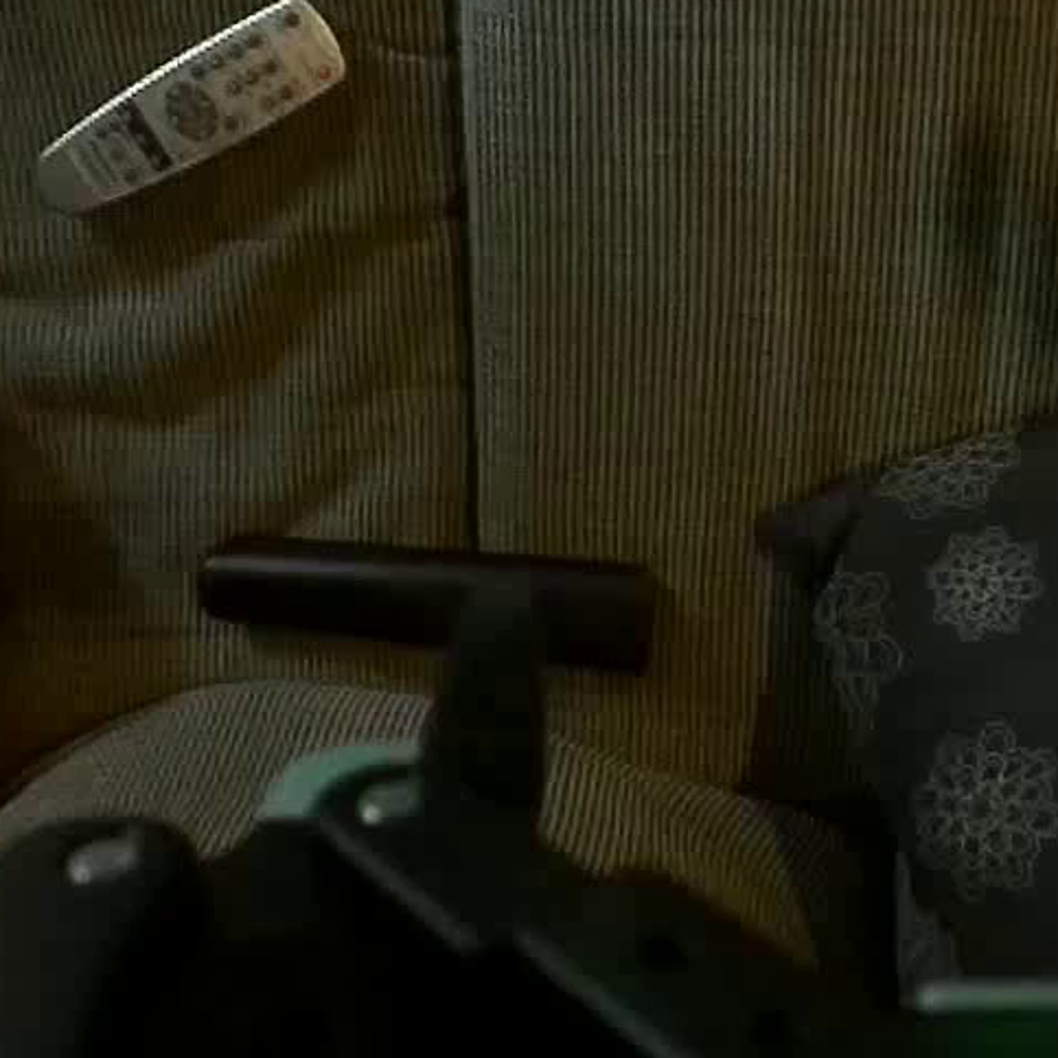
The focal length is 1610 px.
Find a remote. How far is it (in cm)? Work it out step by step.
Location: (266, 62)
Edges: (41, 190), (329, 33)
Span in pixels = √((329 - 41)² + (190 - 33)²) = 328 px
True span ≈ 17.1 cm
Depth = focal length × true span / span in pixels = 1610 × 17.1 / 328 = 83.9 cm
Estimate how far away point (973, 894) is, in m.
0.670
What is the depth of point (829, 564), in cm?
79.9
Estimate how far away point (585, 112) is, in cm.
76.5
